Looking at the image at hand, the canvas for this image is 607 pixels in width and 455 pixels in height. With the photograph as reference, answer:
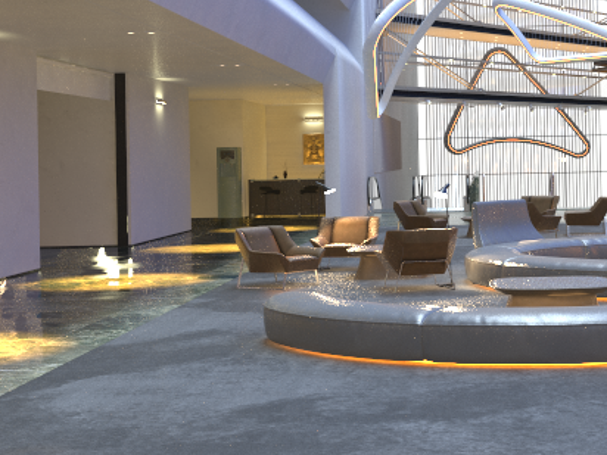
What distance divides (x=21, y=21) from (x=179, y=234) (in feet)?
44.5

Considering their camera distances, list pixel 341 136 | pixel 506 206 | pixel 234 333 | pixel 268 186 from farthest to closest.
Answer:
pixel 268 186, pixel 341 136, pixel 506 206, pixel 234 333

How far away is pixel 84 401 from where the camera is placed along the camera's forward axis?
9231 millimetres

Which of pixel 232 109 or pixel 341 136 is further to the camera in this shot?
pixel 232 109

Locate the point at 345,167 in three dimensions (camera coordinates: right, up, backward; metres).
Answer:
(1.05, 1.50, -32.54)

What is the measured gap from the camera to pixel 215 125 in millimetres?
38831

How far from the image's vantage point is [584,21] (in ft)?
120

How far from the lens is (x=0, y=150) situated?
19442 millimetres

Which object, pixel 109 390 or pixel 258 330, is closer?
pixel 109 390

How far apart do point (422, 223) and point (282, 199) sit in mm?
13318

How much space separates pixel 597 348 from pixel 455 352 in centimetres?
107

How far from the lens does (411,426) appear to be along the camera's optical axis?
7923mm

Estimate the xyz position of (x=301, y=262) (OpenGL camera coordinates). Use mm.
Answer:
(-18, -442, -16697)

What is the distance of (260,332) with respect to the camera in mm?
12549

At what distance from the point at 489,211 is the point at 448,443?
35.8ft

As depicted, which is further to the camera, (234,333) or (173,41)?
(173,41)

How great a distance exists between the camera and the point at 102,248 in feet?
85.5

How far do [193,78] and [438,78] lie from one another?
18.7 metres

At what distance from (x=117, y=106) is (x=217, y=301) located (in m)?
11.7

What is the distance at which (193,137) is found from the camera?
1533 inches

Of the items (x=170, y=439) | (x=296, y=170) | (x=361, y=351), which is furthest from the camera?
(x=296, y=170)

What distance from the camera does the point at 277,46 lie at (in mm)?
23537

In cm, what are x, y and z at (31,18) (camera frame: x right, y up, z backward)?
(-335, 261, -1654)
